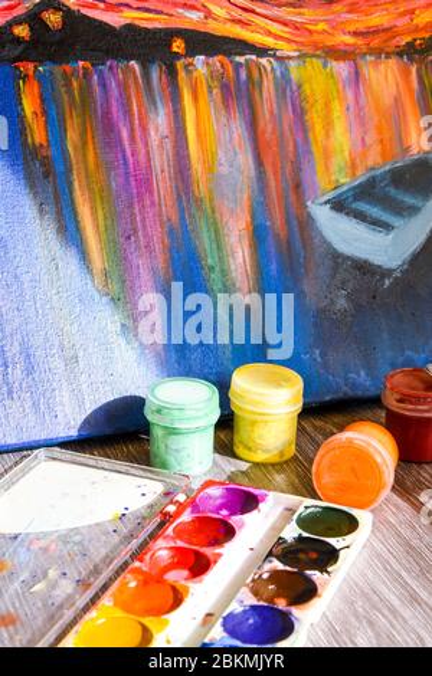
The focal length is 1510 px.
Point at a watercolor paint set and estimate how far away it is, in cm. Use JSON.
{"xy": [223, 568], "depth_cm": 63.5}
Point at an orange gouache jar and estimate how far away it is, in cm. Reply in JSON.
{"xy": [356, 466], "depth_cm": 68.9}
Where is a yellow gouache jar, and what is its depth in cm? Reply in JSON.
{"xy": [265, 412], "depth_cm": 72.0}
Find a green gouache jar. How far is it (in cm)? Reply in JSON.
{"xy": [182, 425], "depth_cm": 70.7}
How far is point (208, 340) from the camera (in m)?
0.76
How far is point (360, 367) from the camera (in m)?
0.79
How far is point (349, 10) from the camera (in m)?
0.76
